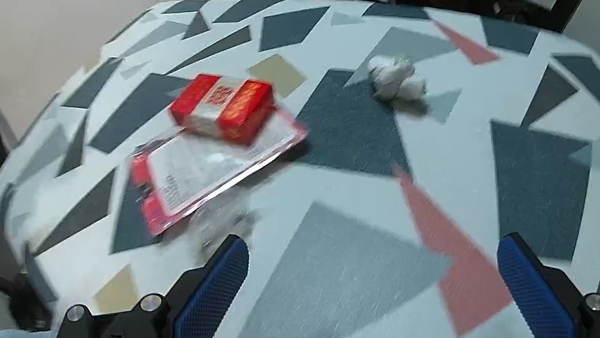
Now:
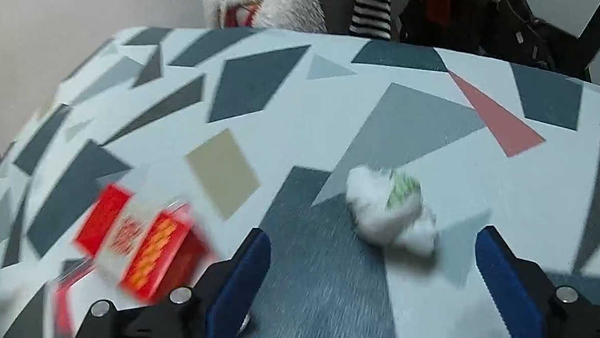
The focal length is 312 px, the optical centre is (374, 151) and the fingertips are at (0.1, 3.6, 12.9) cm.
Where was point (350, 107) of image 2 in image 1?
[363, 39]
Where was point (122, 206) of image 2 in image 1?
[215, 81]
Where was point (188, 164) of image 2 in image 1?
[250, 73]
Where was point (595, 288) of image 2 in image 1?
[539, 138]
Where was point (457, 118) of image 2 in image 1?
[438, 45]
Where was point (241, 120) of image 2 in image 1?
[286, 48]
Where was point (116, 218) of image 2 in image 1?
[210, 88]
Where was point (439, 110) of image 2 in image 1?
[426, 41]
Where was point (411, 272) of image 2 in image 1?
[411, 116]
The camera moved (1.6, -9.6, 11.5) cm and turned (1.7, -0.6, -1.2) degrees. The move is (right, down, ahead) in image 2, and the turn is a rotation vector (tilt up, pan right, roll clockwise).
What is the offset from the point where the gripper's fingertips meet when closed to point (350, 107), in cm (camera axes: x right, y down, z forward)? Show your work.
In image 1: (363, 39)
Lens distortion: too large to triangulate
Estimated depth: about 28.4 cm
Right of the camera = (x - centre x) * depth / focal length = (350 - 374) * 28.4 / 312 = -2.2 cm
Down from the camera = (y - centre y) * depth / focal length = (107 - 151) * 28.4 / 312 = -4.0 cm
From the fingertips = (right, down, depth) - fingertips = (-2.2, -4.0, 28.4) - (0.1, 3.6, 12.9) = (-2.3, -7.6, 15.5) cm
Is that point where the fingertips would close? no
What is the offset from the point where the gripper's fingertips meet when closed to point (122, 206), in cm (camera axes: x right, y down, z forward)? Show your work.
In image 1: (215, 81)
Lens distortion: too large to triangulate
Estimated depth: about 15.1 cm
Right of the camera: about -16.3 cm
Down from the camera: about 3.5 cm
From the fingertips = (right, down, depth) - fingertips = (-16.3, 3.5, 15.1) - (0.1, 3.6, 12.9) = (-16.4, -0.1, 2.2) cm
Is that point where the fingertips would close? no
